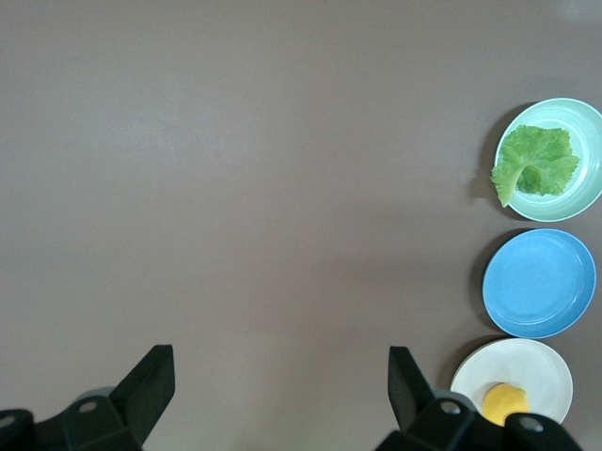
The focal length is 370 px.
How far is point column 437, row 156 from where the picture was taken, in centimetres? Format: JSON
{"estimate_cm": 60.9}
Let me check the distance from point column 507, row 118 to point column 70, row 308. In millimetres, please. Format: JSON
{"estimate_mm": 817}
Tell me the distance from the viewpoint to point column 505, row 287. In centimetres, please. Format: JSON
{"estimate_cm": 64.4}
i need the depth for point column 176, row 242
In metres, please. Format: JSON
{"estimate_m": 0.621}
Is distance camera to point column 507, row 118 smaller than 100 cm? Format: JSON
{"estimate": true}
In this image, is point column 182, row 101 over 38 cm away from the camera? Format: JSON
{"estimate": true}
